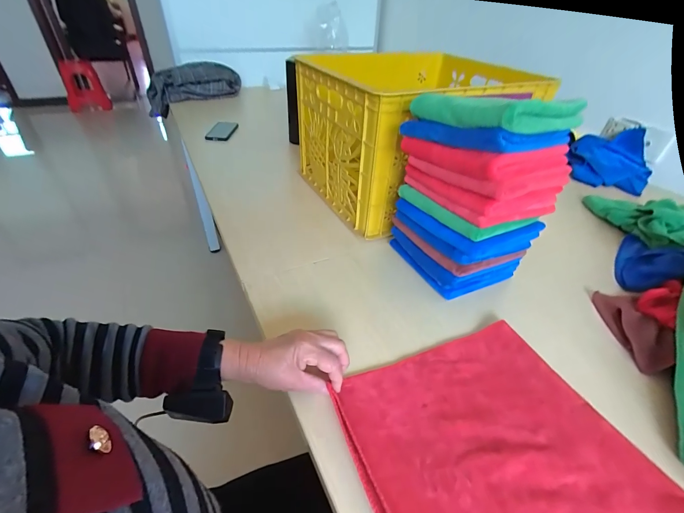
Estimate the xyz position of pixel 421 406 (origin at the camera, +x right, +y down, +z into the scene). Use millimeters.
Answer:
(98, 185, 402)

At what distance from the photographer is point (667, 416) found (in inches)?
16.47

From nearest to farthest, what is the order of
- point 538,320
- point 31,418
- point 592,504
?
point 31,418
point 592,504
point 538,320

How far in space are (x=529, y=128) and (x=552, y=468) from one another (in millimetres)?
390

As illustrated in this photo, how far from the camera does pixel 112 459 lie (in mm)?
184

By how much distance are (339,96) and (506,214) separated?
421mm

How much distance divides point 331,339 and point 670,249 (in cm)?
75.4

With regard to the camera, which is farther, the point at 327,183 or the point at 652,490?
the point at 327,183

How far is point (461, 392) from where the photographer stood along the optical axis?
418mm

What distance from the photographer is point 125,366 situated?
1.214 ft

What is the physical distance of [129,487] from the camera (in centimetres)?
17.6

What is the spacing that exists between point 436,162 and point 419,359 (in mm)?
286

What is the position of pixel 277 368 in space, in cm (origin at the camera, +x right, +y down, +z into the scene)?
(-7.5, 12.9, 37.5)

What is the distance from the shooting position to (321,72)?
28.51 inches

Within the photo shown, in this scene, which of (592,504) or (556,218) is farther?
(556,218)

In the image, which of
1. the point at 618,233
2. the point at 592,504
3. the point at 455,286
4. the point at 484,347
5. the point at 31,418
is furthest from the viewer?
the point at 618,233

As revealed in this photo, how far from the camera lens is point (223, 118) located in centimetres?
145.5

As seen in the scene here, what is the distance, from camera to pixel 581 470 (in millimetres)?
356

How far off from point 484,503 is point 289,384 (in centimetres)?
23.3

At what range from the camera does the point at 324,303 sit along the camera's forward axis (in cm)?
60.3

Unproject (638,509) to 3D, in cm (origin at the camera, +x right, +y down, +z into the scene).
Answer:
(30.1, 25.7, 33.0)

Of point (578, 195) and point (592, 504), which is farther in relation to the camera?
point (578, 195)

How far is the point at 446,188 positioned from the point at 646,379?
39.3cm
